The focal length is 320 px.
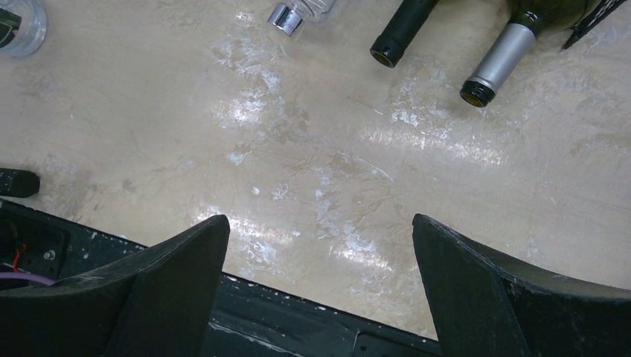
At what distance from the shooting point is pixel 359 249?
1.189ft

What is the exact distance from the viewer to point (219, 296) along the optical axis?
0.40 metres

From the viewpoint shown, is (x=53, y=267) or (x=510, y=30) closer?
(x=510, y=30)

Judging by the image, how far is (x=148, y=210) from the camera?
422 millimetres

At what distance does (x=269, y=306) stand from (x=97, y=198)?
0.931ft

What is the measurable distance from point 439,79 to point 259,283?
30.9 centimetres

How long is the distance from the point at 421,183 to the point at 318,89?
0.16 meters

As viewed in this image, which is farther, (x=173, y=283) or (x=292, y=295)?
(x=292, y=295)

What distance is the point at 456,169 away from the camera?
33.9 cm

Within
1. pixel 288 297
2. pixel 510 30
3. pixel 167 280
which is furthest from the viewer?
pixel 288 297

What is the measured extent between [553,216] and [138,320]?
36.6 centimetres

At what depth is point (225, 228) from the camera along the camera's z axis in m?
0.14

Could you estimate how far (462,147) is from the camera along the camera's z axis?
338 millimetres

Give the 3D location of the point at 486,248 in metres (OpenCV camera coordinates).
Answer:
(0.052, 0.021, 0.102)

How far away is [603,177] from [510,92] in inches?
4.71

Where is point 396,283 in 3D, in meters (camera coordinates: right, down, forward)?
(0.083, 0.110, 0.353)

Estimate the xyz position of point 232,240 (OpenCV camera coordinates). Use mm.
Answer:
(-109, 71, 396)

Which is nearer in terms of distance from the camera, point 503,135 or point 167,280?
point 167,280

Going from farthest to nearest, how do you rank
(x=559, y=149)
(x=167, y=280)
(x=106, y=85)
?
(x=106, y=85)
(x=559, y=149)
(x=167, y=280)

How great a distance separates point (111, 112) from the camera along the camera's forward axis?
0.43m

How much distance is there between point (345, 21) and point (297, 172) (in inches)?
7.08

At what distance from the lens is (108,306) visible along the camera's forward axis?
0.07 m

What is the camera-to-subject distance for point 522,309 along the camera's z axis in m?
0.07
